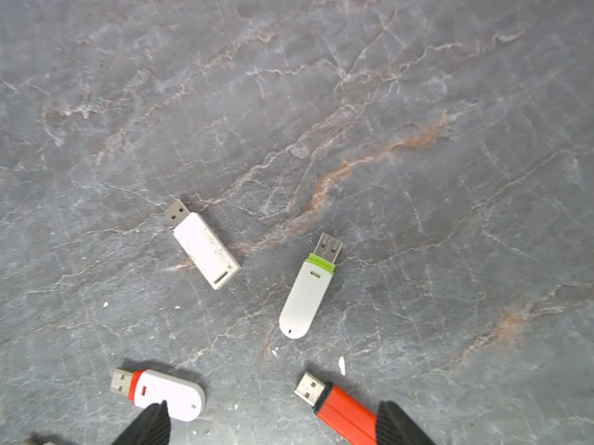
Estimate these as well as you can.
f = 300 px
1. The white usb drive at pixel (306, 294) sits on which side of the fingers, left or right?
right
2. How far past the fingertips, in the pointing direction, is the white usb drive at pixel (306, 294) in centimeters? Digits only.
6.8
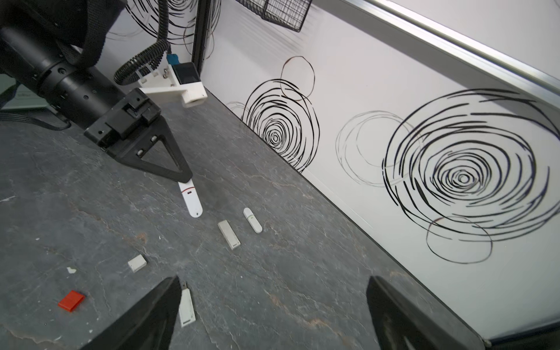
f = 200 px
3. The white usb drive at pixel (248, 213) sits on which side of the fingers, left or right?
left
4. How far past the fingertips, in the pointing direction, is the white usb drive at pixel (248, 213) in centimeters? Digits only.
28.4
